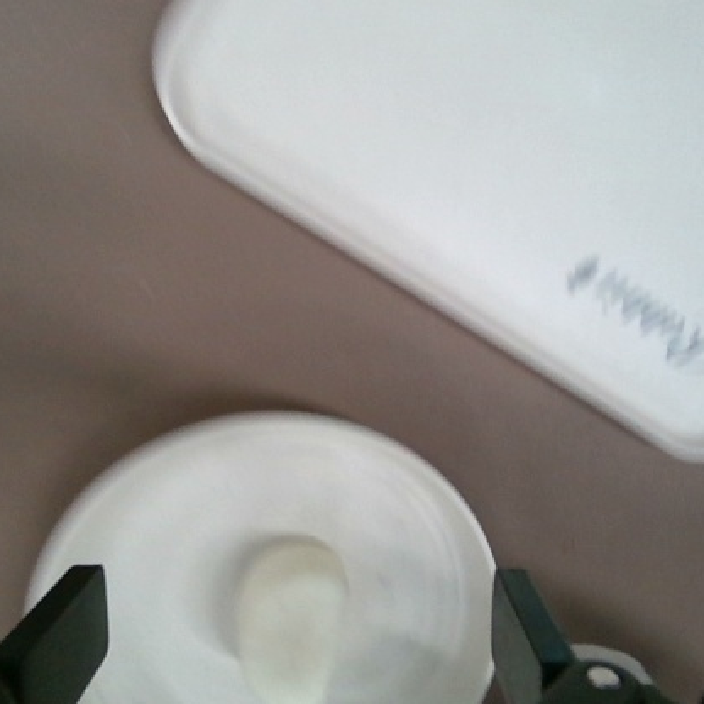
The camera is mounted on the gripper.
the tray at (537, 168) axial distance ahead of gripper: 0.116m
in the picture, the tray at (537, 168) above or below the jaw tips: above
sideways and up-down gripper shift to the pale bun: 0.011m to the left, 0.058m down
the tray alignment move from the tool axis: 0.091m to the right, 0.131m up
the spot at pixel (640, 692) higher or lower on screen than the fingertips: lower
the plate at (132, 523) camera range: 0.265m
